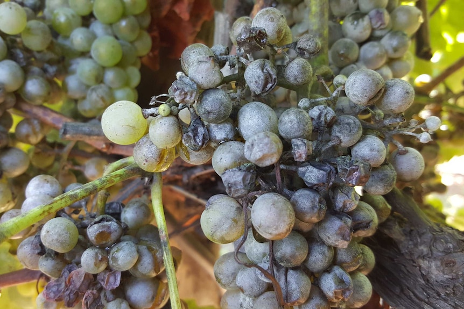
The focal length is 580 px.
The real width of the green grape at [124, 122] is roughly 1.5 centimetres.
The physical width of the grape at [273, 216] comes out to 1.5 centimetres.
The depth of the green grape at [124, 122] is 19.2 centimetres.
